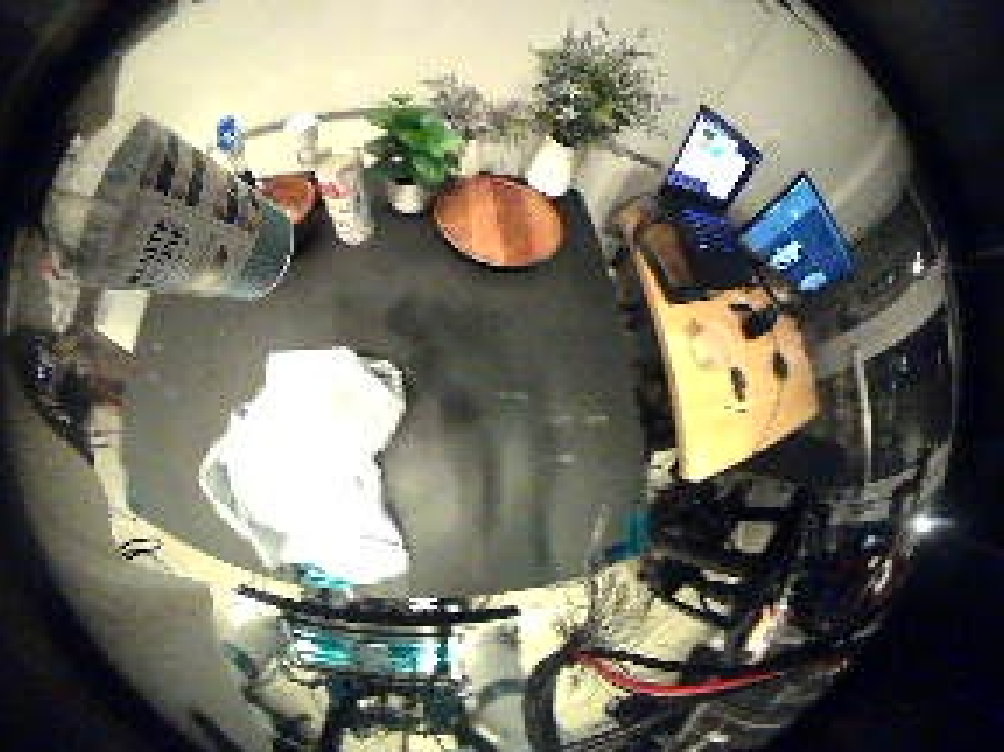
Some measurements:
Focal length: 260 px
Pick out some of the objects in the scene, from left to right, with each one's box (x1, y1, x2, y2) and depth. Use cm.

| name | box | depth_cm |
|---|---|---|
| white plastic bag | [199, 346, 409, 584] | 27.5 |
| brown wooden bowl | [259, 175, 318, 224] | 42.4 |
| green potted plant | [367, 94, 465, 213] | 35.0 |
| white vase | [385, 182, 430, 213] | 45.2 |
| round wooden plate | [434, 175, 563, 269] | 49.1 |
| white vase | [458, 140, 483, 178] | 50.5 |
| white vase | [479, 140, 518, 175] | 59.0 |
| white vase | [525, 136, 574, 196] | 50.1 |

